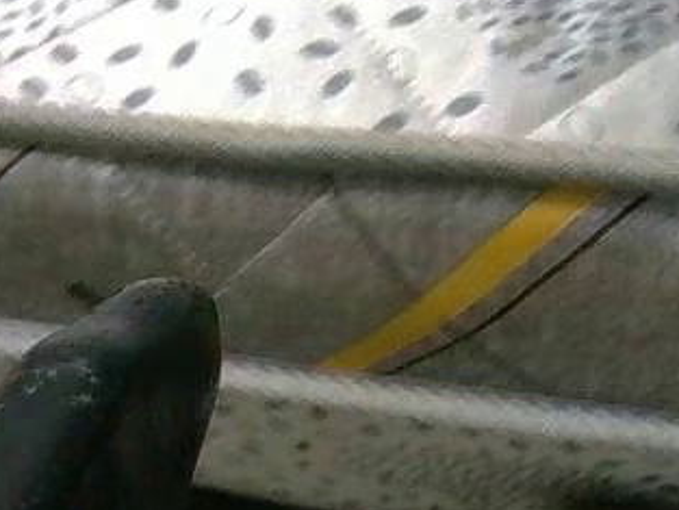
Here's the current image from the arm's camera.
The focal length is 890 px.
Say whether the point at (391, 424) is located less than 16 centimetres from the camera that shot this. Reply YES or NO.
NO

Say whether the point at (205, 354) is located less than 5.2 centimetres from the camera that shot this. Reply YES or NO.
NO

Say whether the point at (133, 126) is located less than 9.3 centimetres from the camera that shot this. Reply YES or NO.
NO

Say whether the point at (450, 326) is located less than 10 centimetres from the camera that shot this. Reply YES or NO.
NO

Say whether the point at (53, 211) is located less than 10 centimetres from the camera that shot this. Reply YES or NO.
NO

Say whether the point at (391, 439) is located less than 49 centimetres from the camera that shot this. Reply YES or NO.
YES

